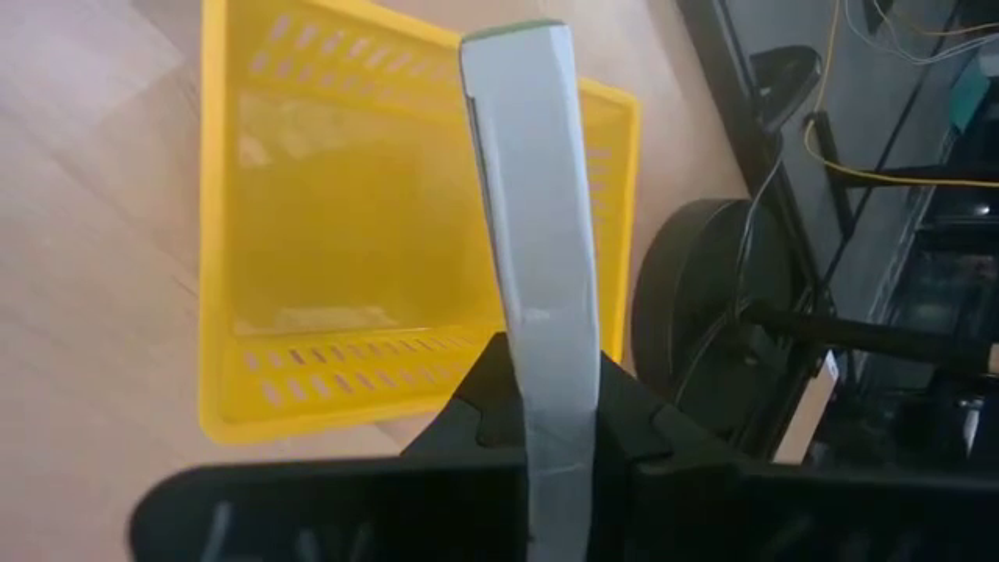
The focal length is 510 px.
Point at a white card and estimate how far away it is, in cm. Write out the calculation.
Position in the image: (539, 281)
Edges: (501, 297), (596, 287)
Apparent size = sqrt((596 - 501)^2 + (297 - 287)^2) = 96 px
Physical size: about 1.3 cm
Depth = focal length * physical size / apparent size = 510 * 1.3 / 96 = 6.9 cm
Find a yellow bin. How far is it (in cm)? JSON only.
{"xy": [314, 234], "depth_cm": 18.5}
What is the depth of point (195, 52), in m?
0.16
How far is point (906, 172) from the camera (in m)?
2.44
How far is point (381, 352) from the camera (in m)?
0.19
